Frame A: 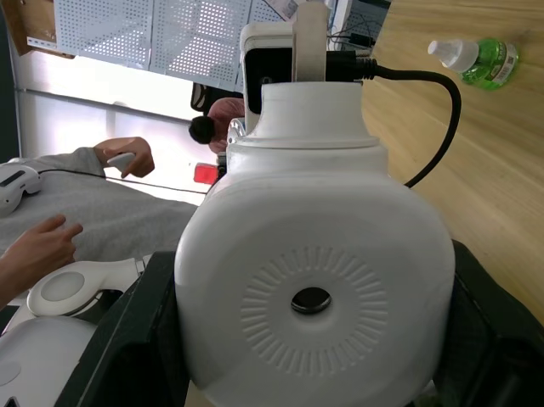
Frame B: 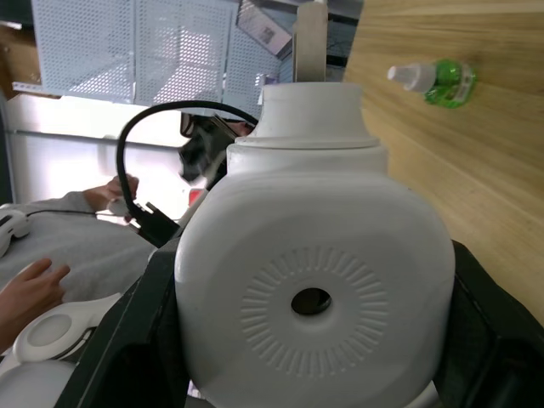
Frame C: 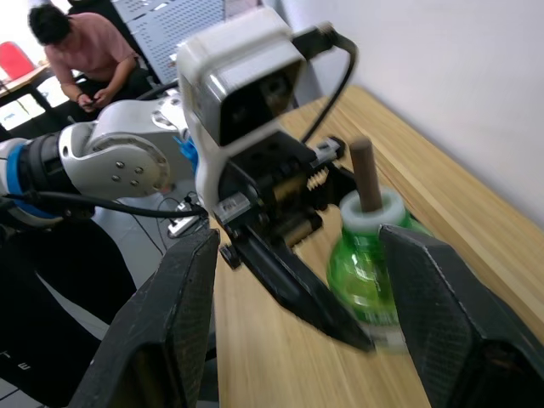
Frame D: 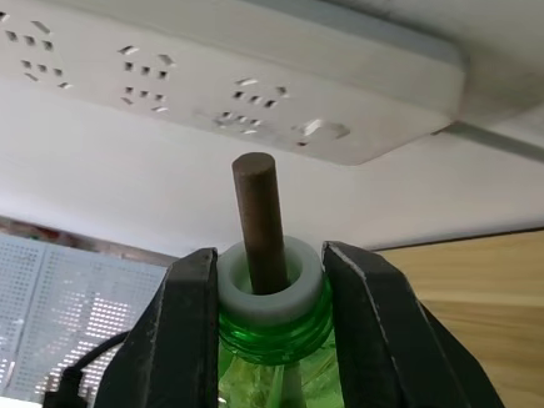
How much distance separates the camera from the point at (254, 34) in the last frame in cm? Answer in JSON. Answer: {"result_cm": 15.5}
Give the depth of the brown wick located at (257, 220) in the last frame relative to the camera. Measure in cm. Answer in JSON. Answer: {"result_cm": 8.6}
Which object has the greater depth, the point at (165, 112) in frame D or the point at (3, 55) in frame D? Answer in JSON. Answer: {"result": "point at (165, 112) in frame D"}
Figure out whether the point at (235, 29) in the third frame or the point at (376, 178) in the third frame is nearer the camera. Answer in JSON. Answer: {"result": "point at (235, 29) in the third frame"}
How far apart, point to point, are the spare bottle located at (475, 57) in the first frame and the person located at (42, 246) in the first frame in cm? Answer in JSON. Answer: {"result_cm": 66.1}
